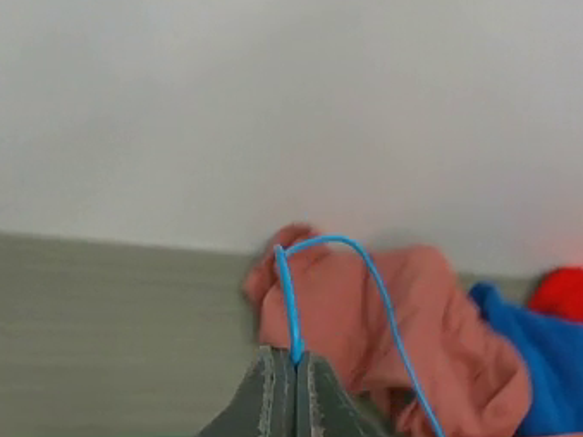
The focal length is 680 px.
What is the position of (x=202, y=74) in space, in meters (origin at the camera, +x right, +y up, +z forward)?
(-0.075, 0.119, 0.584)

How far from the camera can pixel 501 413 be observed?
0.643m

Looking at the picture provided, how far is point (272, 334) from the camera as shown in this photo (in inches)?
26.06

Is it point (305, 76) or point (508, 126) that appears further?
point (508, 126)

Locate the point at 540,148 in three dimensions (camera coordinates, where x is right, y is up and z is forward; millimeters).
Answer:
(254, 70, 689)

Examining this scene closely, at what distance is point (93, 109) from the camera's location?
1.972 feet

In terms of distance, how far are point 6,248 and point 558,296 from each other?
2.044ft

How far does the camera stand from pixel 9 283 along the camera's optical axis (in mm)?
663

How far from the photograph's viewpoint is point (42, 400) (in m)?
0.591

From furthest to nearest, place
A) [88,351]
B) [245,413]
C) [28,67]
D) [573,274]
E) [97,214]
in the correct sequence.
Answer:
[573,274] → [97,214] → [88,351] → [28,67] → [245,413]

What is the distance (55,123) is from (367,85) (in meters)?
0.276

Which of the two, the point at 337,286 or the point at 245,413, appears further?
the point at 337,286

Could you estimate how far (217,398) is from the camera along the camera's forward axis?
24.99 inches

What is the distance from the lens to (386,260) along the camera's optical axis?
0.715 m

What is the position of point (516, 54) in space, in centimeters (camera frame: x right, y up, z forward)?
(19.7, 14.3, 59.9)

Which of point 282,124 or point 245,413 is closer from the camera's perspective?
point 245,413

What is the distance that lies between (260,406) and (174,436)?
0.533 meters

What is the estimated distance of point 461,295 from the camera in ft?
2.298

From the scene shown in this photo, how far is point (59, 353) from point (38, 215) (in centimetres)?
14.8

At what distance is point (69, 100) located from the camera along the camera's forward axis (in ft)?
1.939

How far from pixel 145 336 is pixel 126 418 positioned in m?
0.090

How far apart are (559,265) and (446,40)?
39.5 cm

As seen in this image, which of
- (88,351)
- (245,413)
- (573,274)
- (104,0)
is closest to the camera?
(245,413)
